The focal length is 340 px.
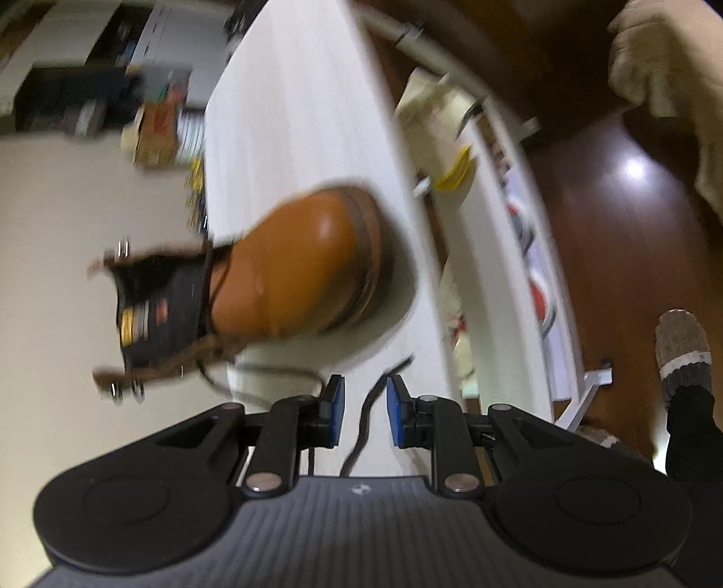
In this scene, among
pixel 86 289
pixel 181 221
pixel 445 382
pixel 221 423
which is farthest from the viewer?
pixel 181 221

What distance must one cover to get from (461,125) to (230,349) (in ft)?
1.49

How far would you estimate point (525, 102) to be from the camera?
25.68 inches

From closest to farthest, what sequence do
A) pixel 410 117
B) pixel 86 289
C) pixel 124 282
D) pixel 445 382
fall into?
pixel 445 382 → pixel 124 282 → pixel 410 117 → pixel 86 289

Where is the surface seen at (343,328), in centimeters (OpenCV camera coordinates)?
(-1.5, 1.4, 23.0)

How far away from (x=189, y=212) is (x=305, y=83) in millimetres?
1853

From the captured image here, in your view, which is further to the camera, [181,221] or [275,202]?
[181,221]

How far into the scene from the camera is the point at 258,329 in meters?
0.21

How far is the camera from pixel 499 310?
471 mm

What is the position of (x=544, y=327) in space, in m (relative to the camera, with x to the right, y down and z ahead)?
(0.291, 0.031, 0.489)

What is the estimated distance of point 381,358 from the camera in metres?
0.20

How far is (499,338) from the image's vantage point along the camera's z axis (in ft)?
1.56

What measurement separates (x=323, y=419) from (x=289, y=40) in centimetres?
35.5

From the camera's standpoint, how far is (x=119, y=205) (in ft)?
4.82

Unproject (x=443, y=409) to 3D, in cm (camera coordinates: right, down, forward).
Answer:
(2.2, 2.8, 8.8)

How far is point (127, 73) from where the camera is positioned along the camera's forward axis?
133.3cm

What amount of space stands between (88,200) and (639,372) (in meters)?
2.43

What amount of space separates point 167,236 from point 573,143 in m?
1.91

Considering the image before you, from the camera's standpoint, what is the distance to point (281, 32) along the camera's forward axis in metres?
0.27

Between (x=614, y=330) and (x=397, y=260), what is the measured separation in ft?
2.21

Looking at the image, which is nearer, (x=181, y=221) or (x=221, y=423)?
(x=221, y=423)

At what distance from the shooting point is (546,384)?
41.9cm

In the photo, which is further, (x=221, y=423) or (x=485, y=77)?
(x=485, y=77)
